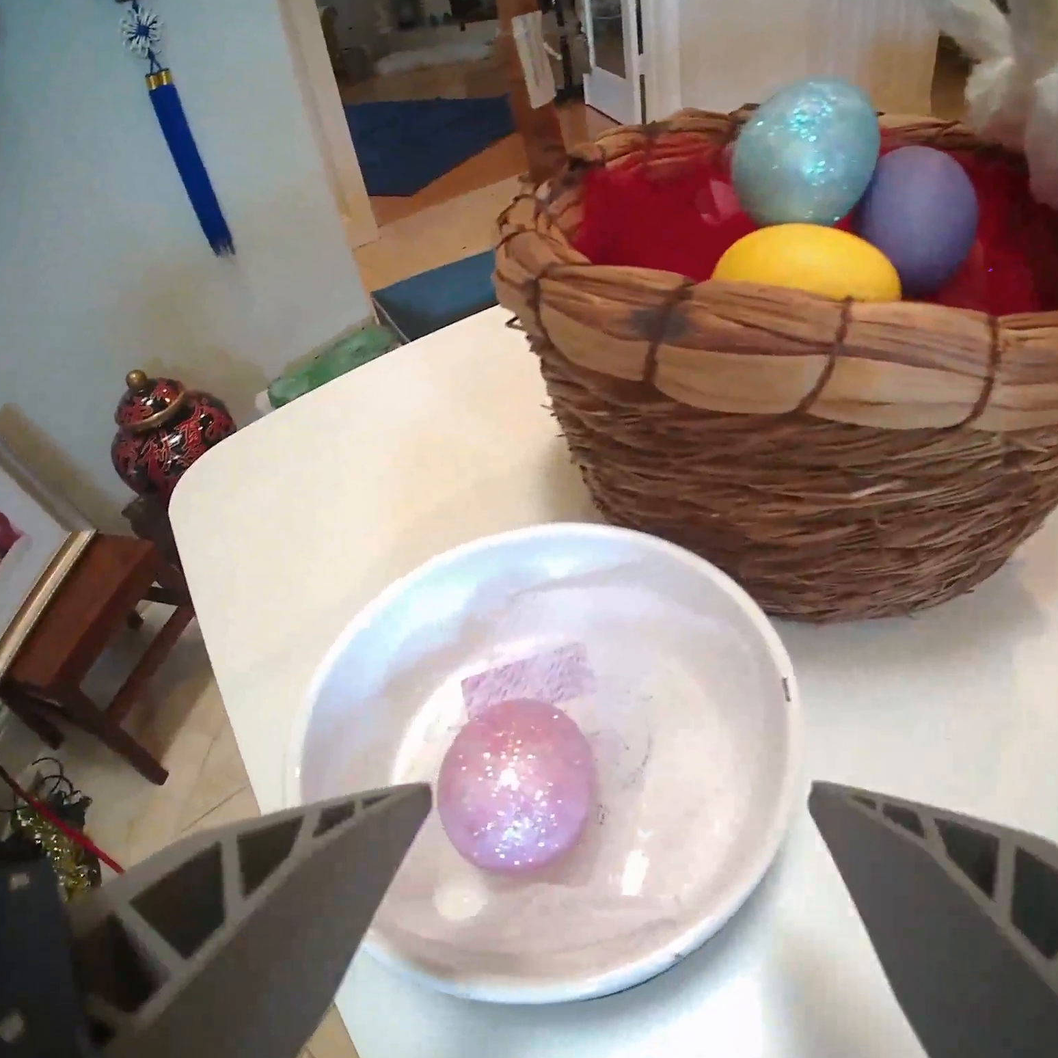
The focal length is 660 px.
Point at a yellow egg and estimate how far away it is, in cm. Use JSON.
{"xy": [815, 259], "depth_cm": 17.1}
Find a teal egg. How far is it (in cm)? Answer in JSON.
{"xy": [810, 146], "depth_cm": 17.1}
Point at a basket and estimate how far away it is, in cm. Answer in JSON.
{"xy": [858, 457], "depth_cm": 17.3}
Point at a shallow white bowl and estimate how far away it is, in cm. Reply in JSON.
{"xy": [688, 702], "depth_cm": 21.4}
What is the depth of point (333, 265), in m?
1.291
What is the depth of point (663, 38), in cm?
268.3
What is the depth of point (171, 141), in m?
0.936
